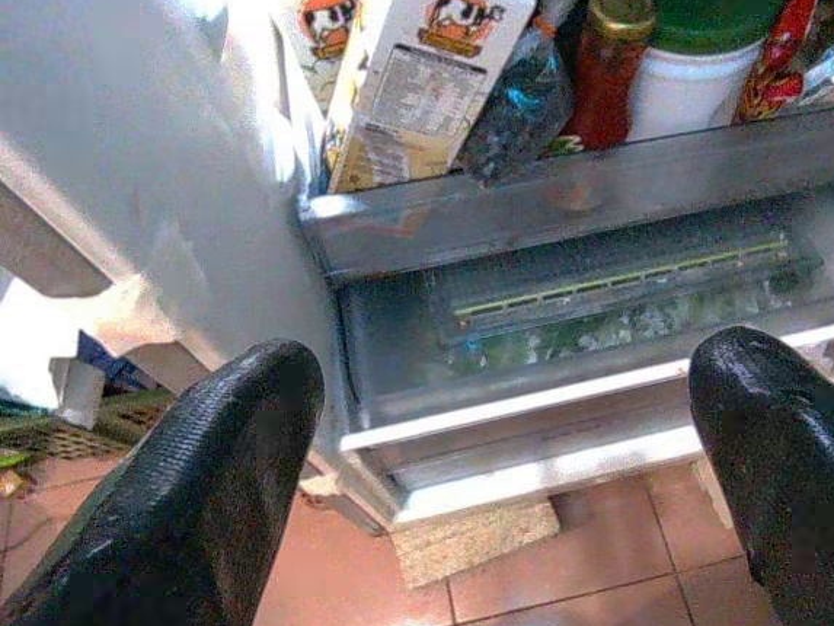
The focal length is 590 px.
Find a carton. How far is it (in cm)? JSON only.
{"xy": [425, 57], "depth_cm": 29.6}
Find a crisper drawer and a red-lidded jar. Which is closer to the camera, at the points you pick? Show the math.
Crisper drawer: at (547, 351), depth: about 45.1 cm
Red-lidded jar: at (619, 21), depth: about 31.0 cm
Compare the depths: 31.0 < 45.1
Closer: red-lidded jar
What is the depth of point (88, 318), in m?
0.20
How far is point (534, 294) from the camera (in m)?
0.46
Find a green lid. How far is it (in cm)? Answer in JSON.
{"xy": [696, 21], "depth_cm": 32.9}
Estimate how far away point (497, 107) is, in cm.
33.6
